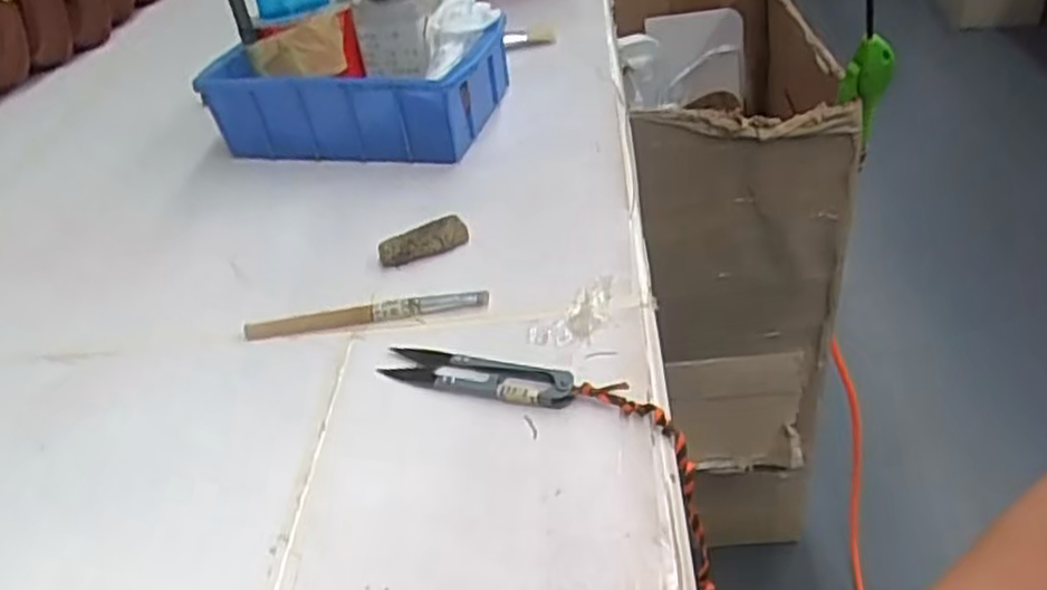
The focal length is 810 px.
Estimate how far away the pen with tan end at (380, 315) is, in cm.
43.0
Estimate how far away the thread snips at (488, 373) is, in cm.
39.2
